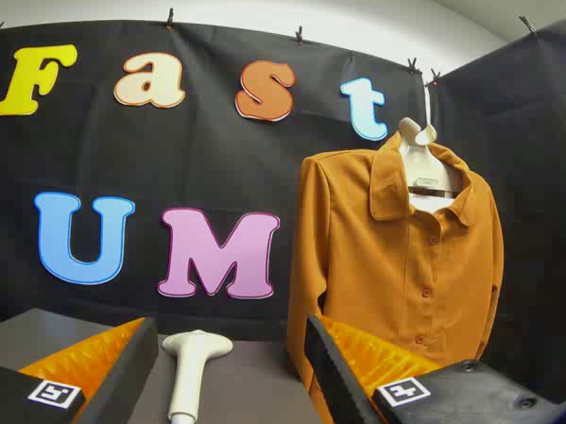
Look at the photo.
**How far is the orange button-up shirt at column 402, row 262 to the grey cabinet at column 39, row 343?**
The 3D distance between the orange button-up shirt at column 402, row 262 and the grey cabinet at column 39, row 343 comes to 23.8 inches.

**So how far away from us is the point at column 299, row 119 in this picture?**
Along the camera's viewing axis, the point at column 299, row 119 is 41.3 inches out.

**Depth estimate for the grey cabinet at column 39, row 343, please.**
The distance from the camera to the grey cabinet at column 39, row 343 is 13.6 inches.

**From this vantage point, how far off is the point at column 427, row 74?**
From the viewpoint of this photo, the point at column 427, row 74 is 51.3 inches away.

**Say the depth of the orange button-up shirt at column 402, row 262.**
The orange button-up shirt at column 402, row 262 has a depth from the camera of 17.8 inches.

